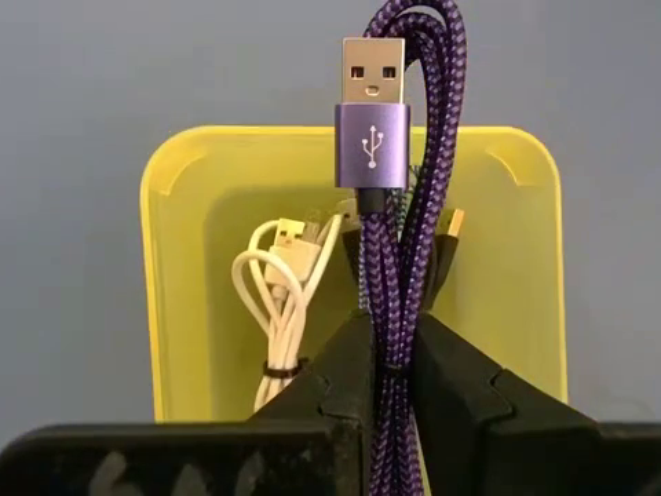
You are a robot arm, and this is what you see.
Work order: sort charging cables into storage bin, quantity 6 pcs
**Question:** How far from the camera would you say the USB plug at (372, 97) is?
**Answer:** The camera is 9.7 cm from the USB plug at (372, 97).

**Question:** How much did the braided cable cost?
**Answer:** I can't tell its price from the photo.

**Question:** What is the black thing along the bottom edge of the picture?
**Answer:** The gripper's jaws

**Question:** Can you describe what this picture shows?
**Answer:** A black gripper holds a bundled purple braided USB cable above a yellow bin with a white cable and other cables inside, on a grey surface.

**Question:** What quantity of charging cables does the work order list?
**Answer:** 6 pcs

